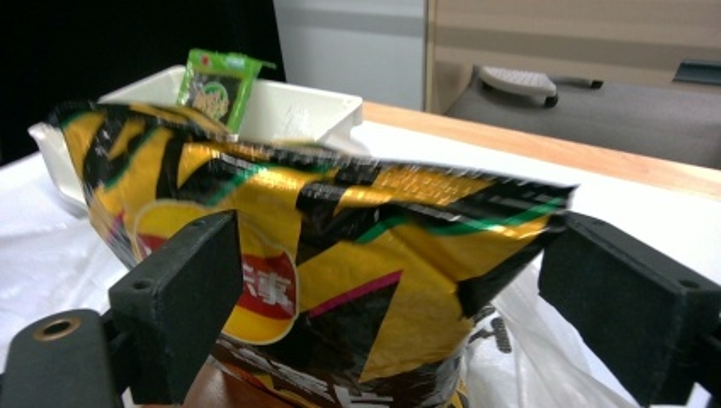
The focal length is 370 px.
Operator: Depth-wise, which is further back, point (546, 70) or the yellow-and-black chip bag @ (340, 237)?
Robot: Point (546, 70).
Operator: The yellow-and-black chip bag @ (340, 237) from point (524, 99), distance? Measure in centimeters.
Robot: 200.0 cm.
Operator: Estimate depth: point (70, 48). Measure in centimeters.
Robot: 113.0 cm.
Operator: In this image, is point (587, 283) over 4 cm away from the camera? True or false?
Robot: True.
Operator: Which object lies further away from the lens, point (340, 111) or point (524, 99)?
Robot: Point (524, 99).
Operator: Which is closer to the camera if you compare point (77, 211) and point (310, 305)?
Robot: Point (310, 305).
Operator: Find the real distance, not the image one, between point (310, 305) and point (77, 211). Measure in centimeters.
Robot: 41.3 cm.
